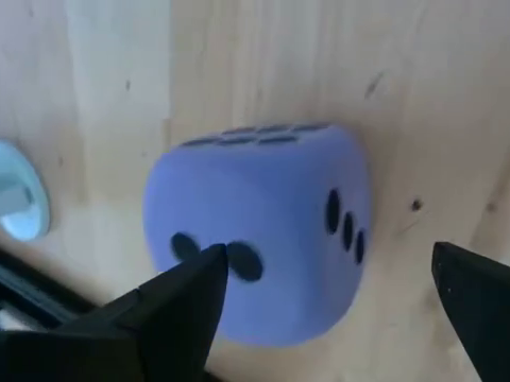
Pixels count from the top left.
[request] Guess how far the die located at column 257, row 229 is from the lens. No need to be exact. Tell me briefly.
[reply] Depth: 12 cm.
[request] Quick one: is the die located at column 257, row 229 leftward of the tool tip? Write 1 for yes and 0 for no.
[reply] 1
